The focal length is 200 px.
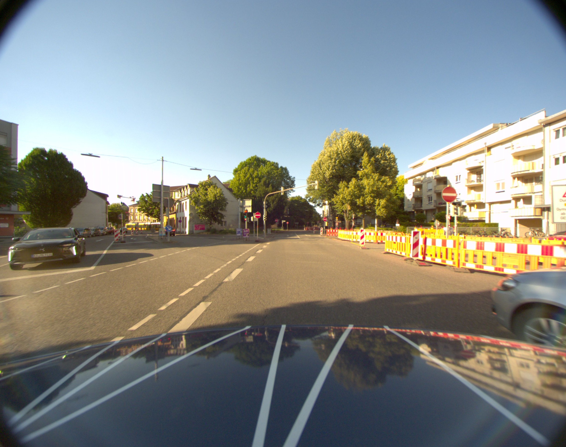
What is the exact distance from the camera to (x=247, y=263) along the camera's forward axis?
337 inches

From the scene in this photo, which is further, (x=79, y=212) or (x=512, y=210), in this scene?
(x=79, y=212)

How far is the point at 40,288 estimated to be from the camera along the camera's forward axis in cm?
576

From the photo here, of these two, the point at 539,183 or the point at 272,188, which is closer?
the point at 539,183

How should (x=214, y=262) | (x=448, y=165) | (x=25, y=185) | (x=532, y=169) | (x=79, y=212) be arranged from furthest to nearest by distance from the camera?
1. (x=79, y=212)
2. (x=448, y=165)
3. (x=532, y=169)
4. (x=25, y=185)
5. (x=214, y=262)

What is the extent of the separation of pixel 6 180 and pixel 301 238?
26.4 metres

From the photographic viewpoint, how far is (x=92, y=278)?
6.67 meters

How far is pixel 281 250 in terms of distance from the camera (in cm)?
1322

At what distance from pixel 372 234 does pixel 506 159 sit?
23.7m

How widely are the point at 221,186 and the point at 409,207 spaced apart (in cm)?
4254

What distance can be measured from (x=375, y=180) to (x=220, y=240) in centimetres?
2085

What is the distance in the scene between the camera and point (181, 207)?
43568mm

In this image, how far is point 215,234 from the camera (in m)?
35.5

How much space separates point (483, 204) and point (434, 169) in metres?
12.7

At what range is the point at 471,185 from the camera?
29.9 meters

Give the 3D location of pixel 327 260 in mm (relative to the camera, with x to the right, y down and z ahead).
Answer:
(1985, 1596, 9103)

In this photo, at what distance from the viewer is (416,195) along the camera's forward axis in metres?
42.1

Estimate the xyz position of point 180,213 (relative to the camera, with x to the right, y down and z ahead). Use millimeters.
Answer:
(-23087, -2761, 44050)

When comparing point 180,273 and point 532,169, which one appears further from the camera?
point 532,169

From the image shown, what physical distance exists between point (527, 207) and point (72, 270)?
39218 millimetres

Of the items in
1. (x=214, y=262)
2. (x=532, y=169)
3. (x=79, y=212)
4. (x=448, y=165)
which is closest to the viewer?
(x=214, y=262)

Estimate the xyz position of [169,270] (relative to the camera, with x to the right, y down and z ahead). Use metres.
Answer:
(-4.39, 1.70, 7.61)

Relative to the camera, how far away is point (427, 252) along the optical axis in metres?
11.1
